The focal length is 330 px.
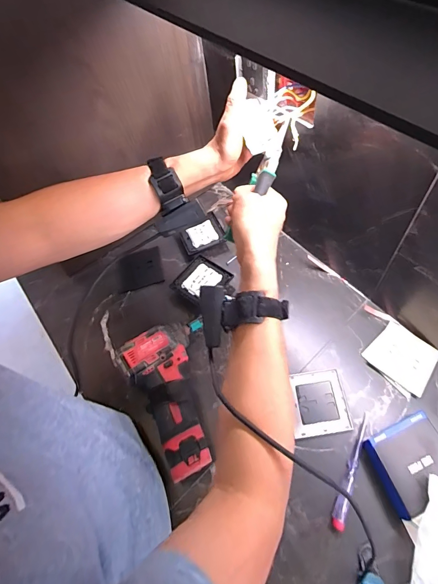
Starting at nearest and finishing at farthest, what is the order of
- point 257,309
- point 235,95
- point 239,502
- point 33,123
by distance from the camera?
point 239,502, point 257,309, point 235,95, point 33,123

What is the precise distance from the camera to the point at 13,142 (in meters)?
0.466

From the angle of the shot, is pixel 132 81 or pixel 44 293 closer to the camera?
pixel 132 81

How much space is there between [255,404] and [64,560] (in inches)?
6.51

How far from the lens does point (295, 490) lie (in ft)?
1.627

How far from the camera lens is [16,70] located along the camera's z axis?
412mm

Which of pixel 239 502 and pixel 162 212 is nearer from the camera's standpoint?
pixel 239 502

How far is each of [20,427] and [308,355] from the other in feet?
1.308

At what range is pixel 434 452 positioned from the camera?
448mm

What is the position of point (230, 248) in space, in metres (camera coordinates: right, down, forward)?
(0.028, -0.100, 0.675)

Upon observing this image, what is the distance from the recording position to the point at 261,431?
1.076 feet

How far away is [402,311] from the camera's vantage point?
550mm

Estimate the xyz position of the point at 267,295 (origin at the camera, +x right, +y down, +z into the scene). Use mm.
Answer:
(56, -3, 372)

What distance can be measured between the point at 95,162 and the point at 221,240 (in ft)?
0.889

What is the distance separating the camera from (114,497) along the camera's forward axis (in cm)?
41.6

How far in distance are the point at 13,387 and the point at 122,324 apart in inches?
11.96

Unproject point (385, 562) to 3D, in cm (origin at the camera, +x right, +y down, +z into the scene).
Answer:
(20.5, 31.1, 44.7)

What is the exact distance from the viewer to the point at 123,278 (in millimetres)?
676

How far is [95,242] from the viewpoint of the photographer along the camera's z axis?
0.433m

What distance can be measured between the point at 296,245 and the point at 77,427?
47.2 centimetres

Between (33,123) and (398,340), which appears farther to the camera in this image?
(398,340)

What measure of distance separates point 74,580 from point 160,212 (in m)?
0.354

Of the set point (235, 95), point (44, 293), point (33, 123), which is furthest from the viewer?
point (44, 293)
